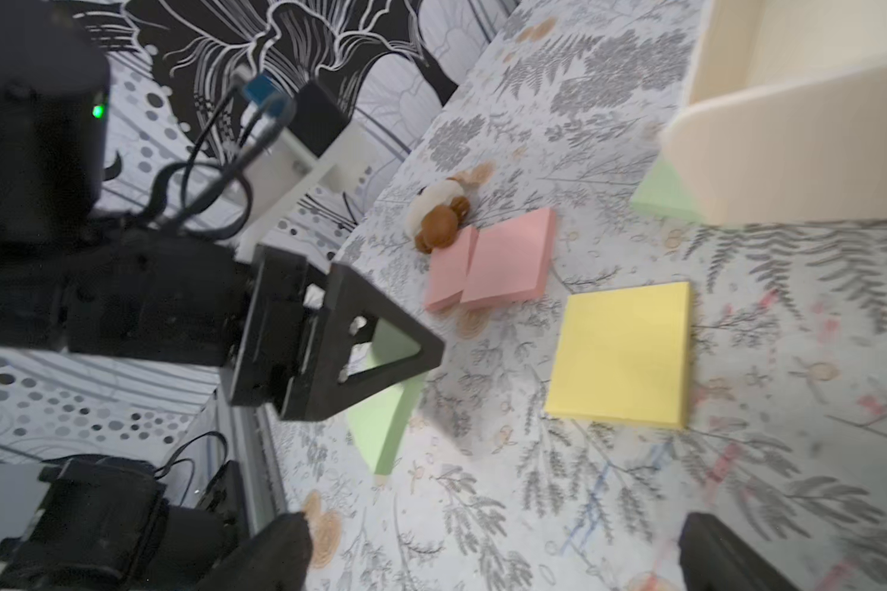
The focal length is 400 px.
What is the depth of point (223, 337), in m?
0.181
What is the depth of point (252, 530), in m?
0.380
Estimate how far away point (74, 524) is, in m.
0.288
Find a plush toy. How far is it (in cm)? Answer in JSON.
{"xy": [438, 209], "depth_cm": 40.3}
